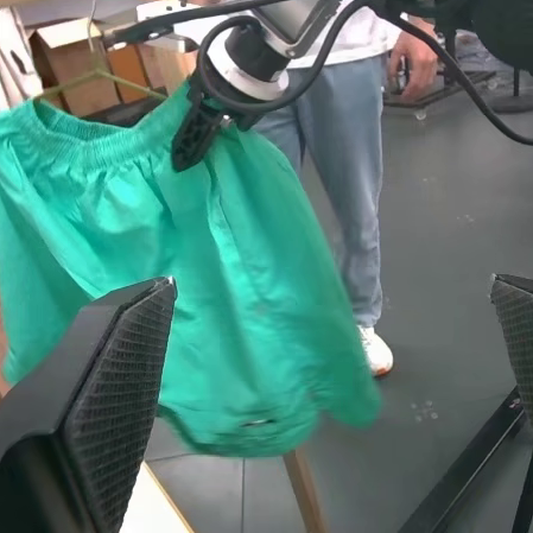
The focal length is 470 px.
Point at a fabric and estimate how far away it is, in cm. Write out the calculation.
Pixel: (90, 211)
Edge pixels: (157, 107), (199, 451)
Span in the image = sqrt((199 - 157)^2 + (451 - 107)^2) = 347 px
Actual span: about 30.7 cm
Depth = focal length * actual span / span in the image = 470 * 30.7 / 347 = 41.6 cm
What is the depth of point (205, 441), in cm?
42.7
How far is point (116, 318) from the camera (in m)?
0.08
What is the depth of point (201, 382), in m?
0.43
